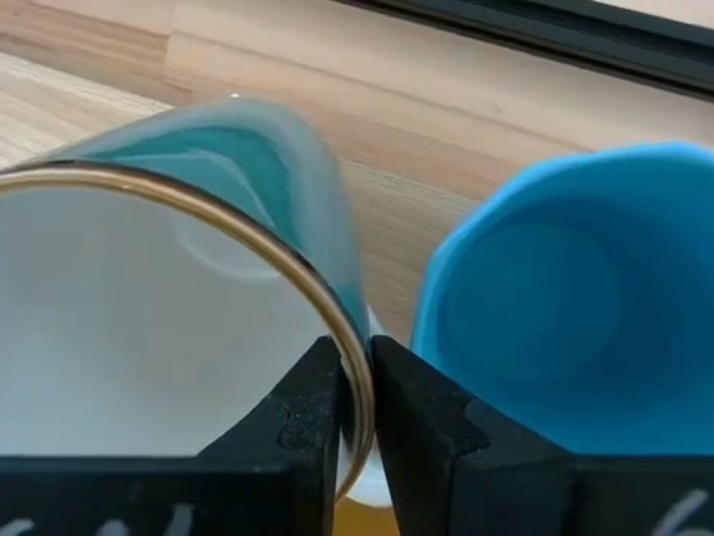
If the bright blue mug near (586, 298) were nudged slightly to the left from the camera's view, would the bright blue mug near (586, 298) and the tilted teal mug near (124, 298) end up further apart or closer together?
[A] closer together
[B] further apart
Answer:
A
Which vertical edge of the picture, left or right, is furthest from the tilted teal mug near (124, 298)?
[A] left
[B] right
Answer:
B
